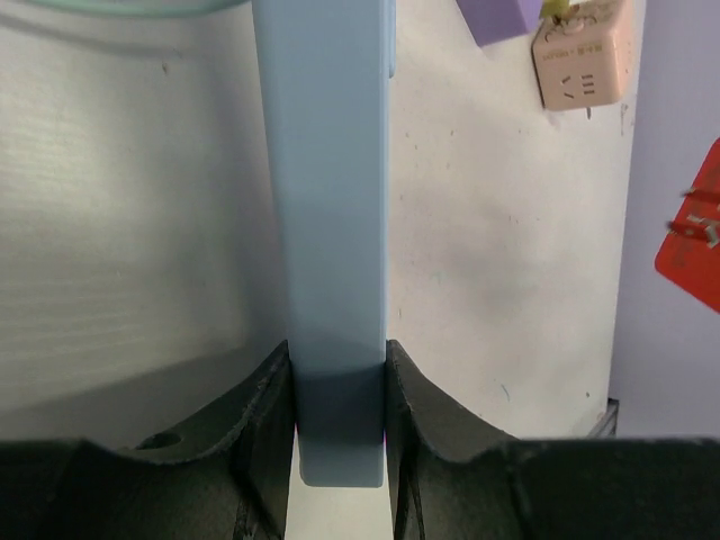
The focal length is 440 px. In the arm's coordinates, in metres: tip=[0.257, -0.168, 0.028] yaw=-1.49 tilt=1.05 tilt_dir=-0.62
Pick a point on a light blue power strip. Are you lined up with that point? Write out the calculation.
Light blue power strip: at (326, 51)
Going straight down, the gripper lands at: (289, 332)
Offset right in the image ≈ -0.038 m, after correcting for the viewing angle (in raw pixels, the point is right of the landing spot)
Offset up in the image ≈ 0.076 m
Image right, in the arm's axes = (cos(yaw), sin(yaw)) = (cos(-1.49), sin(-1.49)) = (0.081, -0.997)
Image up, in the arm's axes = (-sin(yaw), cos(yaw)) = (0.997, 0.081)
Move = offset right * image right + offset up * image up = -0.038 * (0.081, -0.997) + 0.076 * (0.997, 0.081) = (0.073, 0.044) m
New position = tip + move = (0.257, -0.168) + (0.073, 0.044) = (0.330, -0.124) m
Distance to move = sqrt(0.073^2 + 0.044^2) = 0.085 m
Lined up (within 0.02 m)? 0.085 >= 0.02, so no
